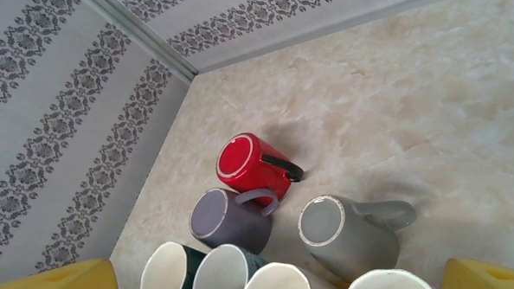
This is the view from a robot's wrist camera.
Prompt: In the image, should the purple mug at (226, 216) move up or down to reach the light blue mug at (228, 268)? Answer in JSON.
Response: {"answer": "down"}

Prompt: If someone slid the grey mug at (347, 234) over to the red mug at (248, 165), would it travel up or down in the frame? Answer in JSON.
Response: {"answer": "up"}

Prompt: left or right: the light blue mug at (228, 268) position relative to gripper in the image? Answer in JSON.
Response: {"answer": "left"}

Prompt: Across the image, toward the red mug at (248, 165), which way does the grey mug at (347, 234) need to go? Left or right? Answer in JSON.
Response: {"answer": "left"}

